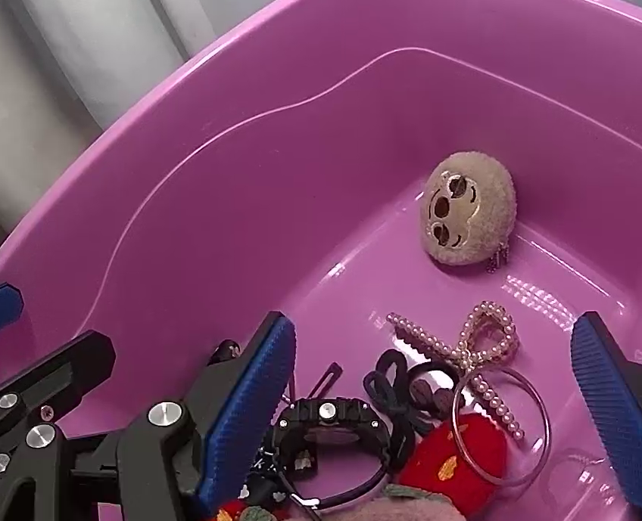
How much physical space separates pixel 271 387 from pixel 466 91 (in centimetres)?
22.2

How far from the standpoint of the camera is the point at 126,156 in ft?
0.710

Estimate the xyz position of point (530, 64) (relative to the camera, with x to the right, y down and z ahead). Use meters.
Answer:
(0.104, -0.100, 0.205)

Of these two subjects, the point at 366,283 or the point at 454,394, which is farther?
the point at 366,283

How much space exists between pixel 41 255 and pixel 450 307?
25.3 centimetres

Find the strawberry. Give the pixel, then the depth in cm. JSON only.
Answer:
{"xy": [450, 460], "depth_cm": 22.1}

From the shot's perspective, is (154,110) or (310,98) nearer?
(154,110)

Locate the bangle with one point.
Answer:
(503, 434)

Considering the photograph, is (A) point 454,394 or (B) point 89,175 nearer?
(B) point 89,175

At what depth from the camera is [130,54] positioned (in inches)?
13.21

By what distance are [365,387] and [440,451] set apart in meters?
0.067

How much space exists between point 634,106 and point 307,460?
0.888 feet

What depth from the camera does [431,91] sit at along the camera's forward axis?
278 millimetres

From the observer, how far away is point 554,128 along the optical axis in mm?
223

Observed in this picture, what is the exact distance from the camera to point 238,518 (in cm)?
24.1

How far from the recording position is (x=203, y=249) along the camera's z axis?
276 millimetres

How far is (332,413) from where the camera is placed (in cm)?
24.3

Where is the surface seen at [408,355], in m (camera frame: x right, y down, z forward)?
(0.056, 0.063, 0.299)

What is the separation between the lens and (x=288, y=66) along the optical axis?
24.2cm
